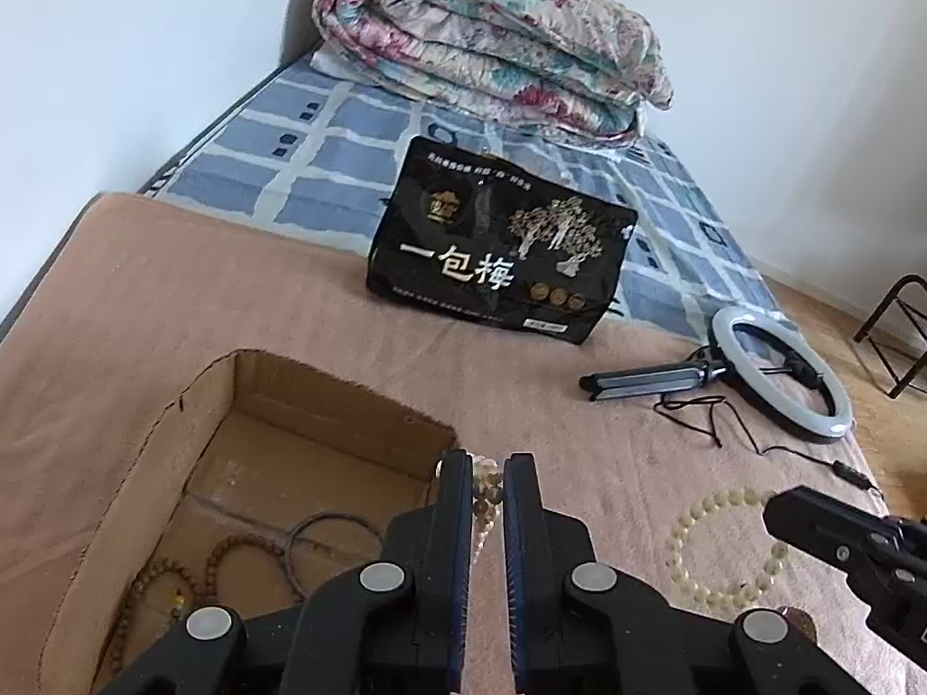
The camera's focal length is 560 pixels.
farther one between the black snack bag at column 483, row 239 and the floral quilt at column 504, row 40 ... floral quilt
